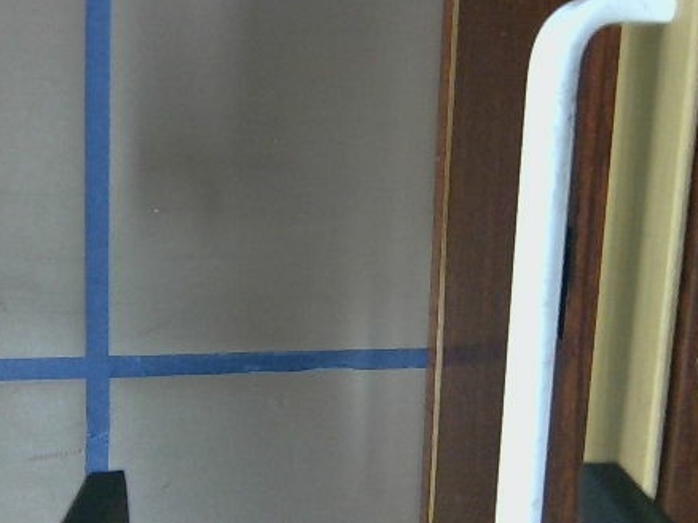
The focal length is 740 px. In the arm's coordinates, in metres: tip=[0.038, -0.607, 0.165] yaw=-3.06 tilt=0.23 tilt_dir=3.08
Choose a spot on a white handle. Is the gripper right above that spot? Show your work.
White handle: pixel (553, 67)
Going straight down, the gripper lands at: (231, 290)
Gap right in the picture ≈ 0.058 m
Gap up in the picture ≈ 0.090 m
Picture right, in the arm's axes = (cos(yaw), sin(yaw)) = (cos(-3.06), sin(-3.06)) = (-0.997, -0.082)
Picture up, in the arm's axes = (-sin(yaw), cos(yaw)) = (0.082, -0.997)
Move = gap right × picture right + gap up × picture up = 0.058 × (-0.997, -0.082) + 0.090 × (0.082, -0.997) = (-0.050, -0.094) m
Goal = tip + move = (0.038, -0.607) + (-0.050, -0.094) = (-0.012, -0.701) m
Distance to move = √((-0.050)² + (-0.094)²) = 0.106 m
Lined up (within 0.02 m)? 0.106 ≥ 0.02, so no
